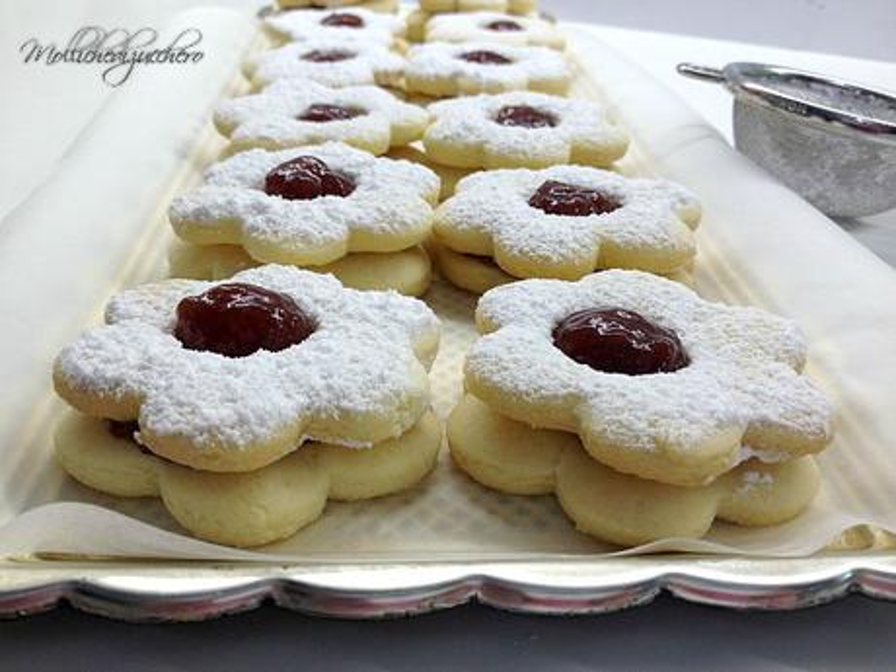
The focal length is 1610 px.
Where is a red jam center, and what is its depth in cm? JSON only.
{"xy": [240, 320], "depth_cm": 27.3}
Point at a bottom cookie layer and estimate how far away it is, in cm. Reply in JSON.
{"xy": [254, 489], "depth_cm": 25.4}
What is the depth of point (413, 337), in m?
0.28
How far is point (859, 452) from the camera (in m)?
0.28
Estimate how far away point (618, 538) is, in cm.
25.7
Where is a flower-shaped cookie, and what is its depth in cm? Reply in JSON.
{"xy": [254, 367], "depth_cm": 26.3}
